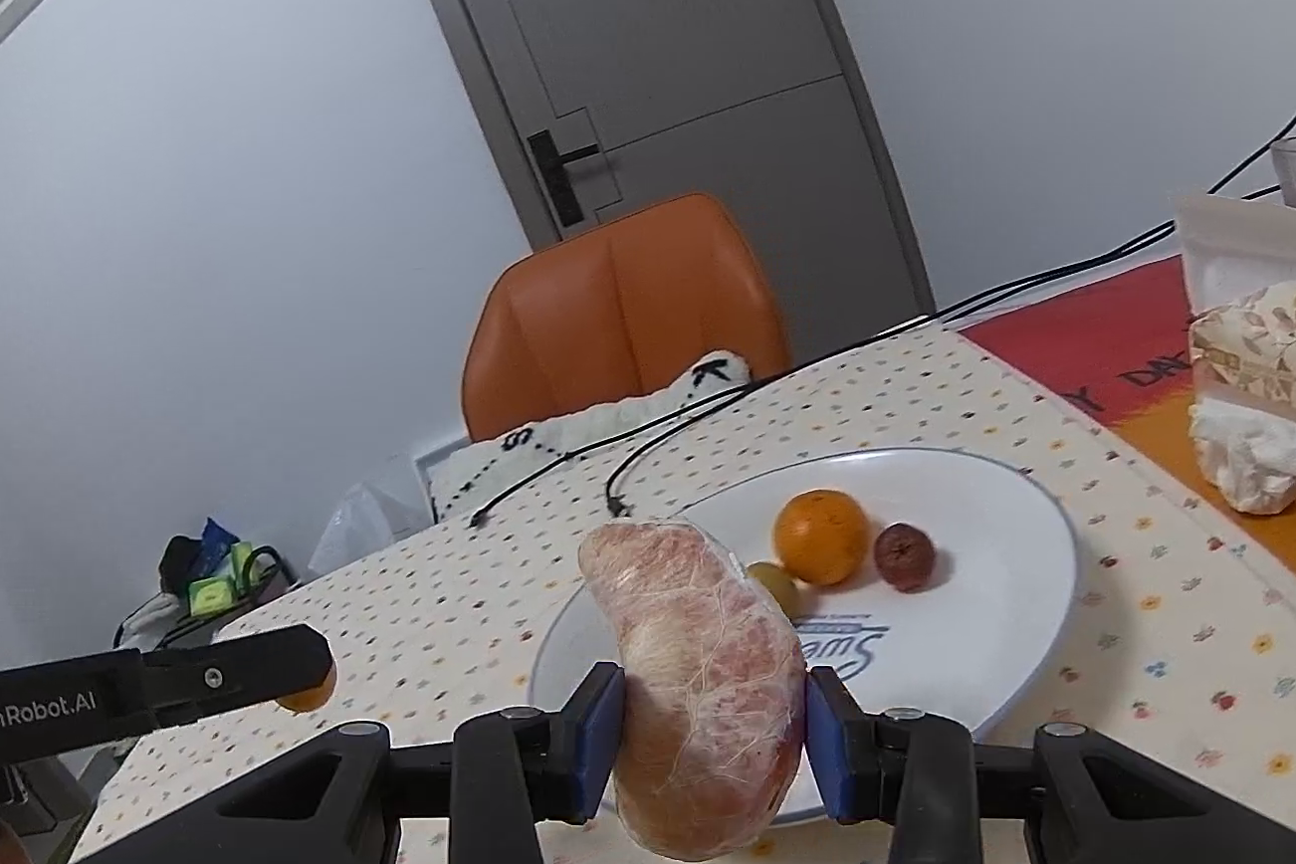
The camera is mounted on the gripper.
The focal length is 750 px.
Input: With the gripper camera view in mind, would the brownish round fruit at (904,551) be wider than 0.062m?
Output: No
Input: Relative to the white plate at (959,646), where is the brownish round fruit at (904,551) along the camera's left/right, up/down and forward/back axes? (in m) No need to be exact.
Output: left: 0.01, up: 0.03 and forward: 0.03
